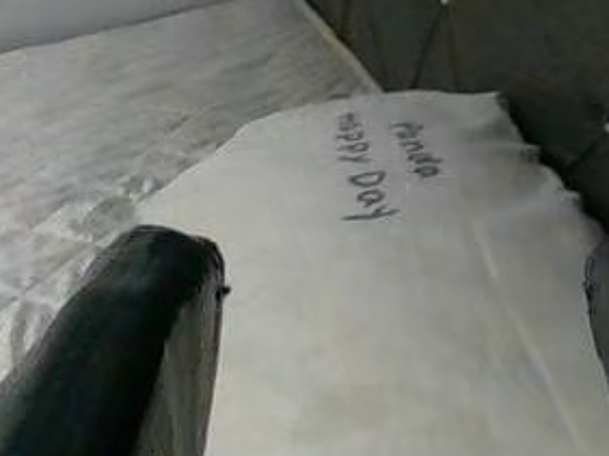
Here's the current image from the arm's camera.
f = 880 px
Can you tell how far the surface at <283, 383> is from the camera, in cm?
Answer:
43.7 centimetres.
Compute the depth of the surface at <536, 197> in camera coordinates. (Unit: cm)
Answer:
53.3 centimetres.
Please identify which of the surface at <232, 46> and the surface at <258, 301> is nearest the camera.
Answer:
The surface at <258, 301>.
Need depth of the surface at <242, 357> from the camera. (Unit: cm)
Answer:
47.1 centimetres.
